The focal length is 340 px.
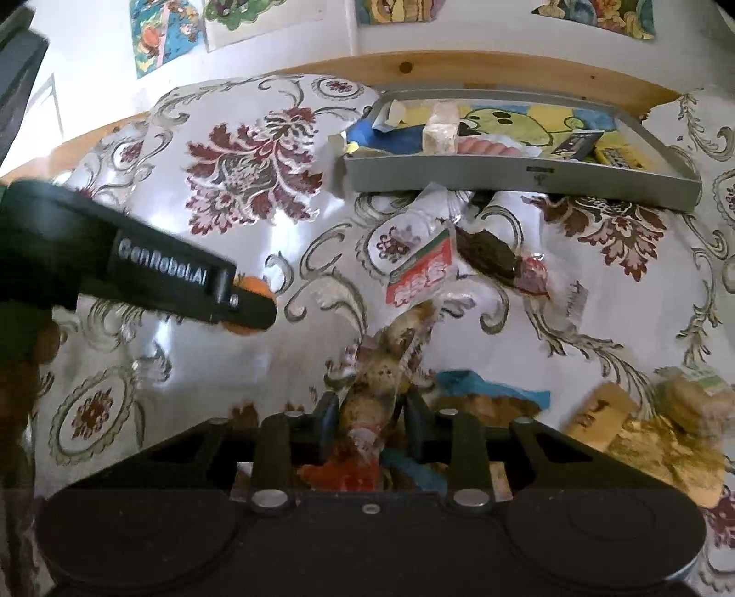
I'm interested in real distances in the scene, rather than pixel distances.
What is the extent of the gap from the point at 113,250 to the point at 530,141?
1.349ft

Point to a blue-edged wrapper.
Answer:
[491, 394]

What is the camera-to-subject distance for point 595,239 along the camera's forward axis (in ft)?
0.723

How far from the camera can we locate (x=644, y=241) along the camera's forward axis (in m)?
0.205

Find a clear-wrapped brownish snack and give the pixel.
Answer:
(381,381)

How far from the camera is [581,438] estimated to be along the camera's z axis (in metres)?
0.139

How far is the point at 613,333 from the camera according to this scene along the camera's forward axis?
194mm

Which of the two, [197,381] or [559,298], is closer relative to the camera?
[197,381]

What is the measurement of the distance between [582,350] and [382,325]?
13.4cm

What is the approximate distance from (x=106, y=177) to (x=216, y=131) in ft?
0.466

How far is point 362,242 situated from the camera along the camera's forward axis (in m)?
0.257

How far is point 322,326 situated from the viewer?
225 mm

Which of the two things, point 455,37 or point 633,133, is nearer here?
point 633,133

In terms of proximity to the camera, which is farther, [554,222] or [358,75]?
[358,75]

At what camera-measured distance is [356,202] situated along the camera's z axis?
1.029 ft

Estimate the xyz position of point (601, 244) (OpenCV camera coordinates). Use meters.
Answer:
(0.177, -0.055, 0.218)

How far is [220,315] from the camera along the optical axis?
10.7cm

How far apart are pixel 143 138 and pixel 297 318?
331mm

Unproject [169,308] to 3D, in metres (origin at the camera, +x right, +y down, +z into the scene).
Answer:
(-0.058, -0.002, 0.087)
